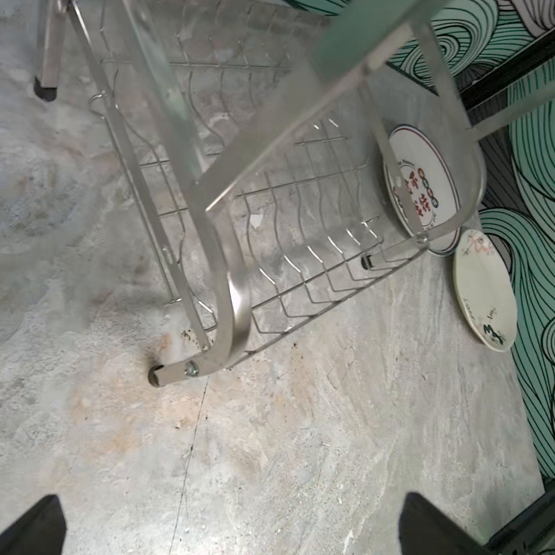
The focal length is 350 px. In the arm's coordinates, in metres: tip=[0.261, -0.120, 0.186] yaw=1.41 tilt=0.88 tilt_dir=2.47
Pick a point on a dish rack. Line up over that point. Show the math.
Dish rack: pixel (268, 221)
Going straight down, the gripper lands at: (97, 453)
Offset right in the image ≈ 0.153 m
Offset up in the image ≈ 0.209 m
Image right, in the arm's axes = (cos(yaw), sin(yaw)) = (cos(1.41), sin(1.41)) = (0.160, 0.987)
Image up, in the arm's axes = (-sin(yaw), cos(yaw)) = (-0.987, 0.160)
Move = offset right × image right + offset up × image up = 0.153 × (0.160, 0.987) + 0.209 × (-0.987, 0.160) = (-0.182, 0.184) m
Target = tip + move = (0.261, -0.120) + (-0.182, 0.184) = (0.079, 0.064) m
Length of the move = √((-0.182)² + 0.184²) = 0.259 m
Lined up to begin with (within 0.02 m)? 0.259 ≥ 0.02, so no
